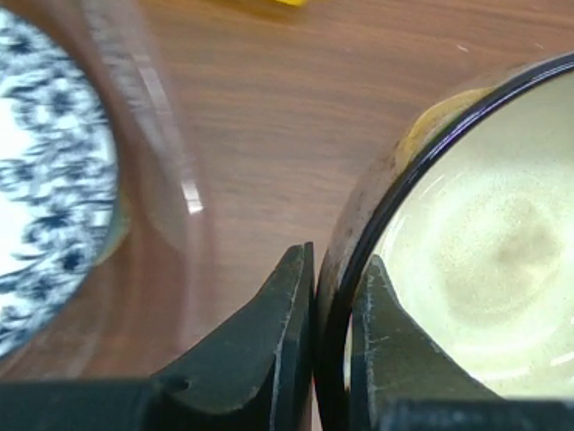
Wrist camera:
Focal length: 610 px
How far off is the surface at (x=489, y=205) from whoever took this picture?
0.167 metres
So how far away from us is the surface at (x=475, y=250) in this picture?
0.171 metres
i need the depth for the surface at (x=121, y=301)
0.419 metres
